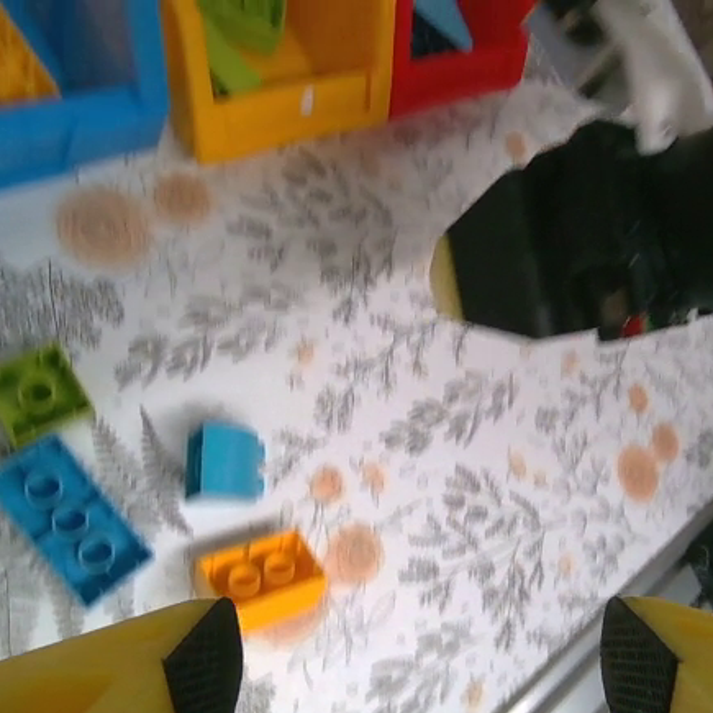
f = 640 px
To bring the small blue lego at pixel 225,461 within the gripper's grasp, should the gripper travel toward the camera image's right side?
(1) no
(2) yes
Answer: (1) no
Which direction, left or right, would the small blue lego at pixel 225,461 need to go to end up on the other side of the long blue lego at pixel 66,513 as seen by the camera?
(1) left
(2) right
Answer: (1) left
If the long blue lego at pixel 66,513 were removed, would the number of items to the right of the gripper, from the camera's view, go down?
(1) no
(2) yes
Answer: (1) no
As seen from the camera, a string stretched from the gripper to the orange lego at pixel 259,574 would run in which direction, left or right?
(1) right
(2) left
Answer: (2) left
After a vertical cut through the gripper's center, which piece, right or left, should I keep to hold on to the orange lego at pixel 259,574?
(1) left
(2) right
Answer: (1) left
